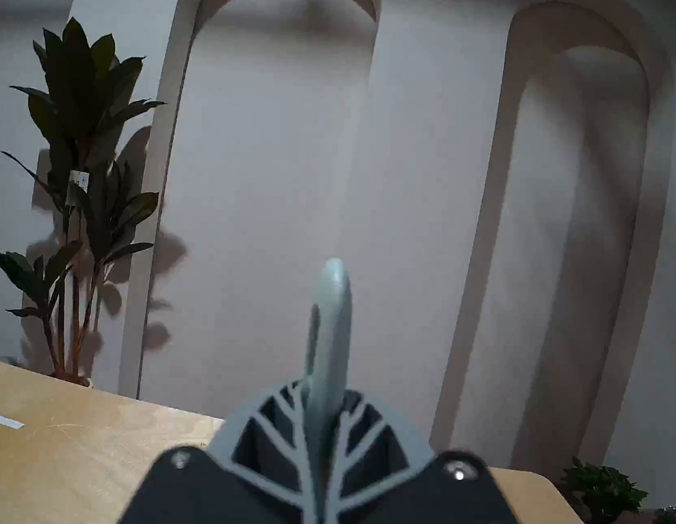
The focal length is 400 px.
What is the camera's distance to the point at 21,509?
0.683 feet

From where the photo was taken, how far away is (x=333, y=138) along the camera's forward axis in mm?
1656

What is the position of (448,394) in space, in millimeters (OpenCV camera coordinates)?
(489, 579, 1712)

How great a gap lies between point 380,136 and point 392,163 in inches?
4.28

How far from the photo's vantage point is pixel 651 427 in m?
1.530

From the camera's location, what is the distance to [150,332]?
1.697 meters

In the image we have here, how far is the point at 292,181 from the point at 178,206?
0.509 m

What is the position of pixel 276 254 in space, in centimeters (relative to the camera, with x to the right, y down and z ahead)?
(-26.1, -3.1, 168.0)

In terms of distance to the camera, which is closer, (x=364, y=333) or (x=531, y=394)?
(x=364, y=333)

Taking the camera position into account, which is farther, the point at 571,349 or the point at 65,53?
the point at 571,349

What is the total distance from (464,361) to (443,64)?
1.214 metres

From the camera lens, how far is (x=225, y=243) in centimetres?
168.0

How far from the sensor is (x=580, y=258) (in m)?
1.689

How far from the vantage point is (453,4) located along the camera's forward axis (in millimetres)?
1445

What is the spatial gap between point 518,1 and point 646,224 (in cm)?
107.2

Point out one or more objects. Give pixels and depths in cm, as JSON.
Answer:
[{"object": "knife", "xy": [330, 322], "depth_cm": 10.2}]

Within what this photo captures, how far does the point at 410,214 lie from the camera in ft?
4.879

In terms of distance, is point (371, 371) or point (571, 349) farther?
point (571, 349)
